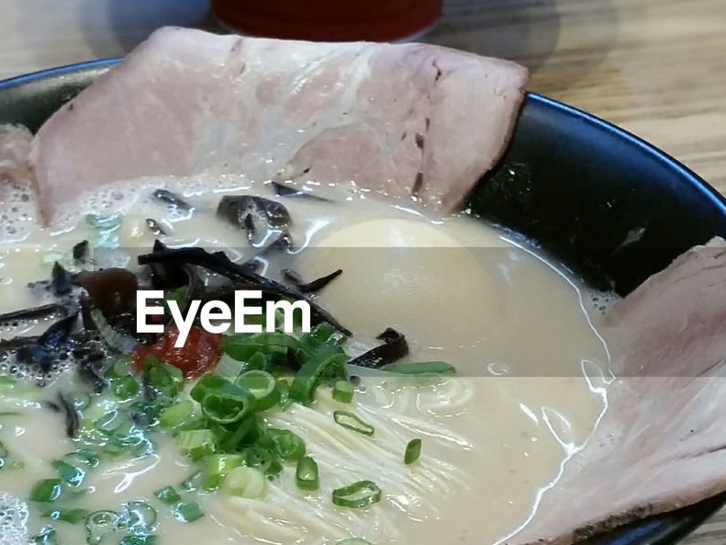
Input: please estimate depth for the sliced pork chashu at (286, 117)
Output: 503 millimetres
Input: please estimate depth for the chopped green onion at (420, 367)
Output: 445 millimetres
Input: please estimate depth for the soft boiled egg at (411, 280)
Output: 465 millimetres
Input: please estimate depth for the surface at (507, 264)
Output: 483 millimetres
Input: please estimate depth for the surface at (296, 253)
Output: 486 millimetres
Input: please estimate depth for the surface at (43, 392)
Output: 441 millimetres
